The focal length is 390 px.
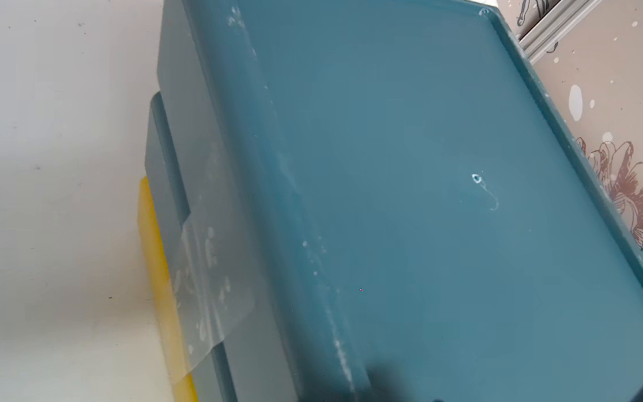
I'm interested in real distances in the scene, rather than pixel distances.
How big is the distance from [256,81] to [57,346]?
0.769 ft

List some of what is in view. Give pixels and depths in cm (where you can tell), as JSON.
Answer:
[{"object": "yellow strip", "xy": [173, 339]}, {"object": "cabinet", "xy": [443, 220], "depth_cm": 13.8}]

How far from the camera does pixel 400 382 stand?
0.334ft

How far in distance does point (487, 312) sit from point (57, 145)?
1.073 feet

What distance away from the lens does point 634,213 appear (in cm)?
63.7

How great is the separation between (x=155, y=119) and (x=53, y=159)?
17.4cm

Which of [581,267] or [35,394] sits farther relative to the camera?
[35,394]

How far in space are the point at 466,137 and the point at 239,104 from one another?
0.103m

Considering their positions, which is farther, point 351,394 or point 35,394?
point 35,394

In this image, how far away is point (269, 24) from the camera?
0.142 metres

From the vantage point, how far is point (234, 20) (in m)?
0.127

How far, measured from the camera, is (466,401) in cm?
11.0

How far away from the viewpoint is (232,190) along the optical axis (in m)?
0.110

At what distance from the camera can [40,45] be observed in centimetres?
35.0

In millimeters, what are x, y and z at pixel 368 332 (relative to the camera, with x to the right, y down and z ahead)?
(13, 33, 105)

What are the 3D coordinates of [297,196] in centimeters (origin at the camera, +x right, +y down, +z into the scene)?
(-0.6, -0.1, 10.4)

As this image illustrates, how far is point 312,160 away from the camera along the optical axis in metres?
0.123

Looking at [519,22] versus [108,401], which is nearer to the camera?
[108,401]
